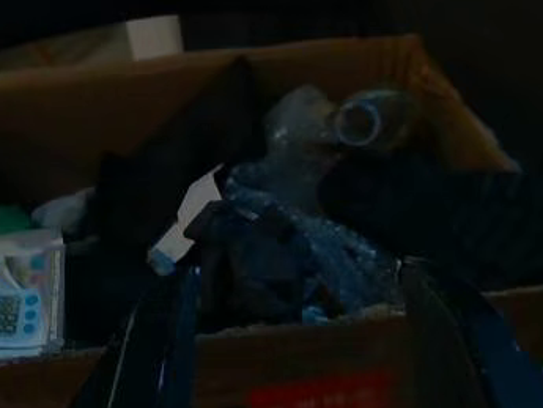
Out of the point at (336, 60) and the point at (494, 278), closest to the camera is the point at (494, 278).
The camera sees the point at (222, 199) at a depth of 43.7 cm.
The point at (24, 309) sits 41.1 cm from the camera.
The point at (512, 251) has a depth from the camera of 40.8 cm.
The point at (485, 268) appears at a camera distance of 40.8 cm.
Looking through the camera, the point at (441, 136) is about 56.4 cm away.
